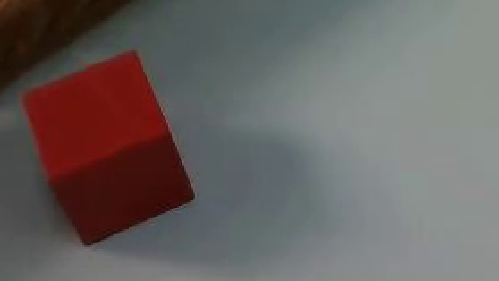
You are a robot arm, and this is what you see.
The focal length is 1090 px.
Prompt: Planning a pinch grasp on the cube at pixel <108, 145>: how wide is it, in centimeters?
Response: 4.9 cm

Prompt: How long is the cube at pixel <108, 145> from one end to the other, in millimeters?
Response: 68 mm

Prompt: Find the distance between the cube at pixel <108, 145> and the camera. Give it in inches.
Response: 16.3 in

